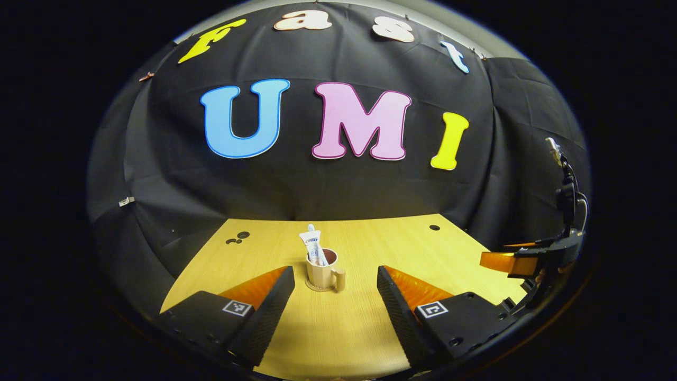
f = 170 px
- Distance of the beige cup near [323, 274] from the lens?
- 34.4 centimeters
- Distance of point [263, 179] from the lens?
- 58.5 centimeters
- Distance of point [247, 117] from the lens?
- 45.2 centimeters
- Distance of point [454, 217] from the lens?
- 80.9 centimeters
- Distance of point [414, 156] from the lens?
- 62.3 centimeters
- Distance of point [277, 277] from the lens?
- 12.1 centimeters
